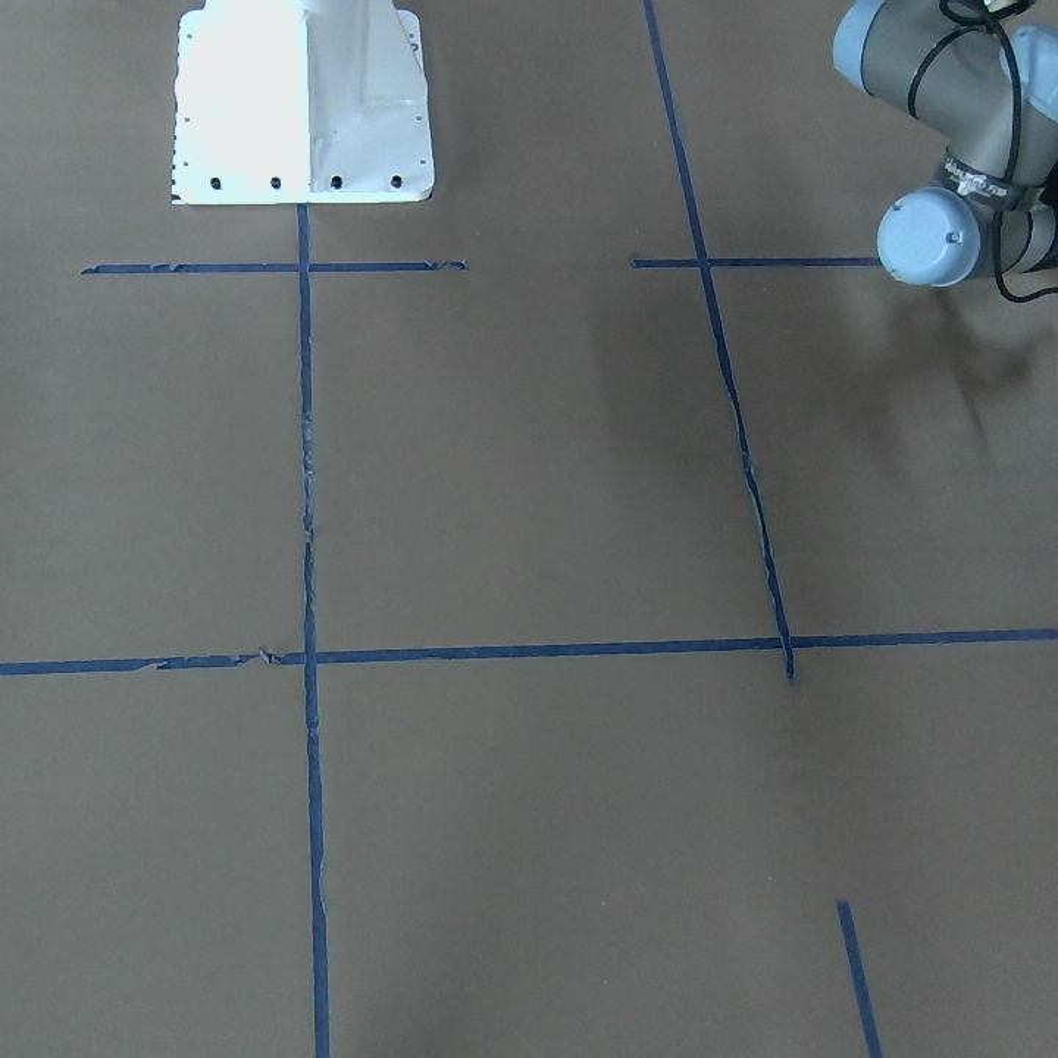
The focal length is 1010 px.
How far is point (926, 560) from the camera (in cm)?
89.4
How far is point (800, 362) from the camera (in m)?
0.976
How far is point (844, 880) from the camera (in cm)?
78.0
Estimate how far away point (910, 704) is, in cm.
84.3
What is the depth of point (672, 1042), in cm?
72.8
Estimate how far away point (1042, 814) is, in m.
0.810
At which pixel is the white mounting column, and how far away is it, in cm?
(278, 102), 100.4 cm
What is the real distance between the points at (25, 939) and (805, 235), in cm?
96.7
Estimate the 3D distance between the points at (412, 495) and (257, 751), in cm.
26.1
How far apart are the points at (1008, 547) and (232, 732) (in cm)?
70.1
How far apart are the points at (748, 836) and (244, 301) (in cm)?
64.7
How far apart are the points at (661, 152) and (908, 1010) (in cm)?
83.0
